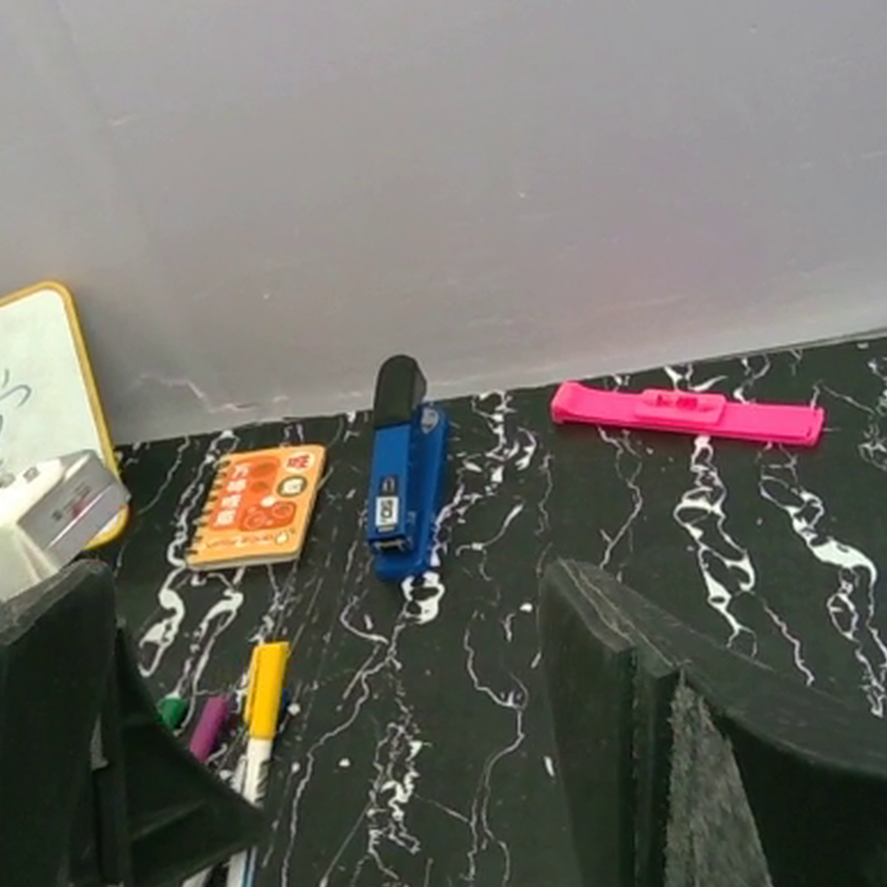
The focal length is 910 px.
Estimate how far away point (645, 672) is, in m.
0.097
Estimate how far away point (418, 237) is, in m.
0.597
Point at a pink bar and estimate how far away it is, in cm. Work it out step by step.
Position in the image: (688, 411)
Edges: (551, 401), (824, 427)
Apparent size = √((824 - 551)² + (427 - 401)²) = 274 px
Physical size ≈ 16.0 cm
Depth = focal length × physical size / apparent size = 910 × 16.0 / 274 = 53.1 cm
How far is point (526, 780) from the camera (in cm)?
41.2
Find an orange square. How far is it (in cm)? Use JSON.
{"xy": [260, 505], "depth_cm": 60.5}
